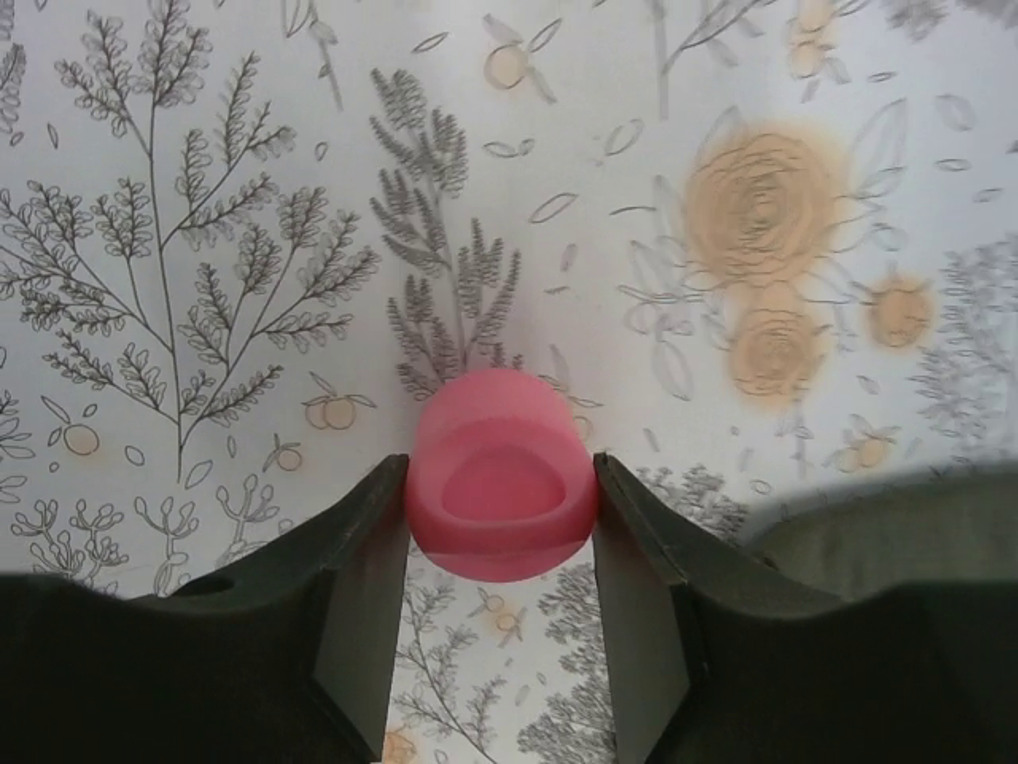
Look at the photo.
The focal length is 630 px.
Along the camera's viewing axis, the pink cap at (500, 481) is 0.13m out.
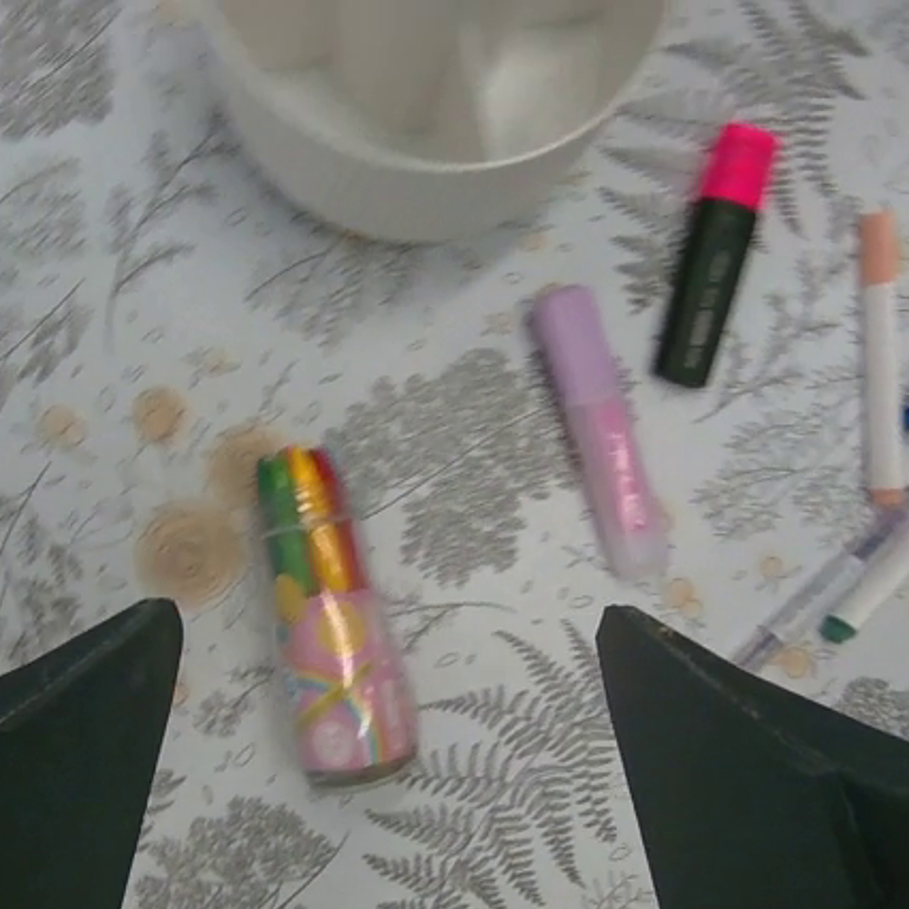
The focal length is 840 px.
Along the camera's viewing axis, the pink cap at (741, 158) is 0.33m out.
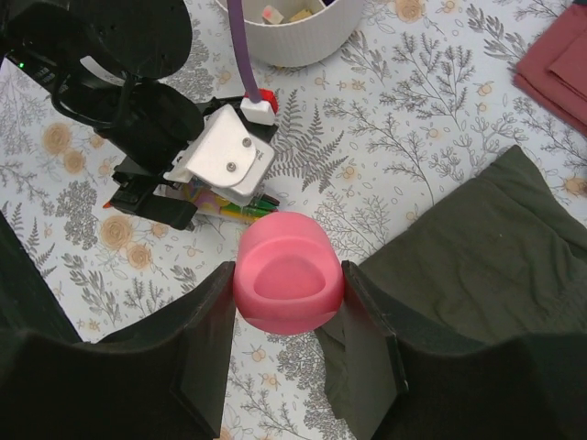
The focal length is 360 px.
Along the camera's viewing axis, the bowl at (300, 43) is 0.33m out.
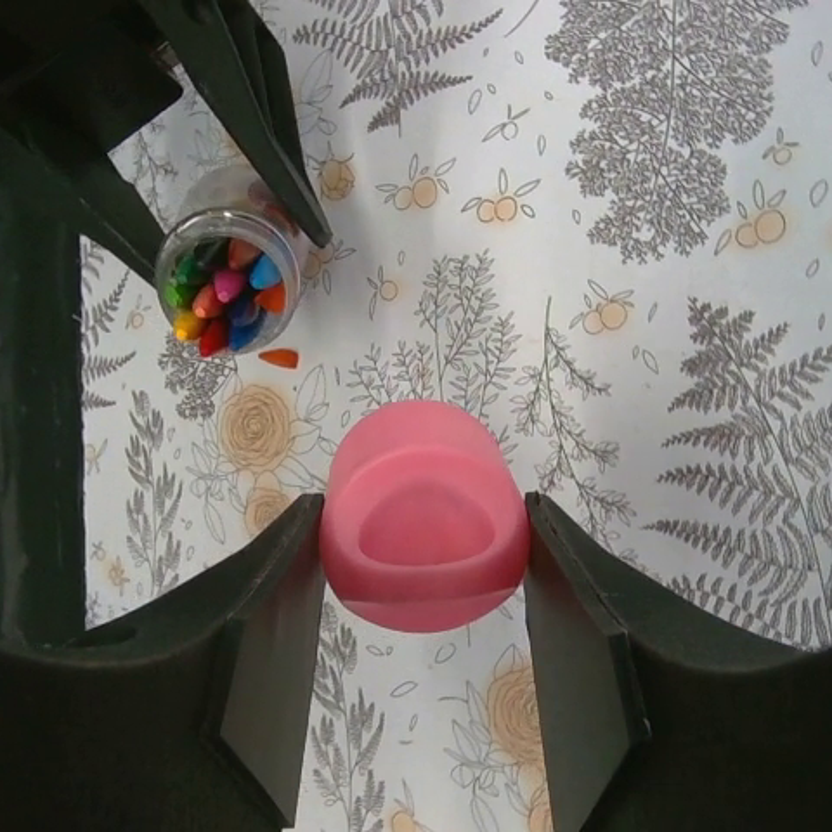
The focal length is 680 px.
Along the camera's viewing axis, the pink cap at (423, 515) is 0.13m out.
